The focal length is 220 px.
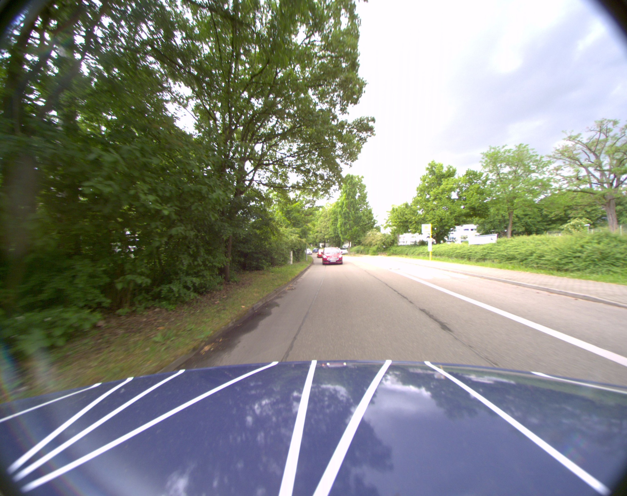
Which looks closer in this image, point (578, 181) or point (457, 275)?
point (457, 275)

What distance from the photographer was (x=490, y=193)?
78.6ft

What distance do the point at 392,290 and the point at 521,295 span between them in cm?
391

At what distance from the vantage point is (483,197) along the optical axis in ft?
79.3

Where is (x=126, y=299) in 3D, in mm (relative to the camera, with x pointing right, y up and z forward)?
(-3548, -919, 4157)

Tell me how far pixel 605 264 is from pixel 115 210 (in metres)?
14.9

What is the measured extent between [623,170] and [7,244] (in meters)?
28.4

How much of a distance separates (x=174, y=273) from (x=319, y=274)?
9553 mm

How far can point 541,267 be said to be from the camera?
1070 centimetres

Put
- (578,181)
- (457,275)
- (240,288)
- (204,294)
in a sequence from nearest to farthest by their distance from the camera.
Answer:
(204,294) → (240,288) → (457,275) → (578,181)

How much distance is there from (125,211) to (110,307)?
2118mm

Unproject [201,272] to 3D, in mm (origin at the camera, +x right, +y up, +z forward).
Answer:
(-3111, -599, 6045)

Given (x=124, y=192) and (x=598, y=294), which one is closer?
(x=124, y=192)

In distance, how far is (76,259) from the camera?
437 cm

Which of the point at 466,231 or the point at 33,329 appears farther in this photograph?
the point at 466,231

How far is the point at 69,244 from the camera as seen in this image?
3611 millimetres

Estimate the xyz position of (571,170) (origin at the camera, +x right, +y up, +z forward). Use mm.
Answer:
(31383, 9801, 26960)

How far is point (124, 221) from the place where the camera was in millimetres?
3575

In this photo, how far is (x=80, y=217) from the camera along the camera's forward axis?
3.41m

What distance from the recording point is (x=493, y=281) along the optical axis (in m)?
9.26

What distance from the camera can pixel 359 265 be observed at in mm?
19215

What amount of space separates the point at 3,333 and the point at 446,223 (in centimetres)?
2787

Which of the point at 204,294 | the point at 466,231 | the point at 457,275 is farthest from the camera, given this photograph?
the point at 466,231
